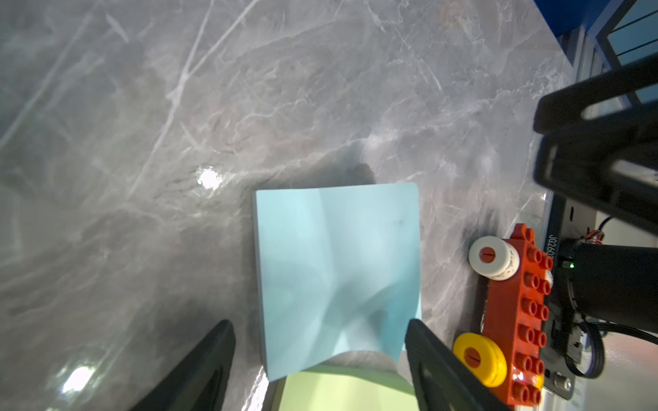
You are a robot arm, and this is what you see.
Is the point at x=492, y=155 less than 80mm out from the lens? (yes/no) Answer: No.
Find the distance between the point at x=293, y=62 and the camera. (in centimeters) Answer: Close to 12.6cm.
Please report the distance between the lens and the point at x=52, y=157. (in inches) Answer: It's roughly 3.3in from the lens.
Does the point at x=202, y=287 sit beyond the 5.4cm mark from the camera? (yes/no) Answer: Yes.
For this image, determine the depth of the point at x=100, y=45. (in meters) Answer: Close to 0.091m.
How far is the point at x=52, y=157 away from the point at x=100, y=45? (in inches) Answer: They're about 1.8in apart.
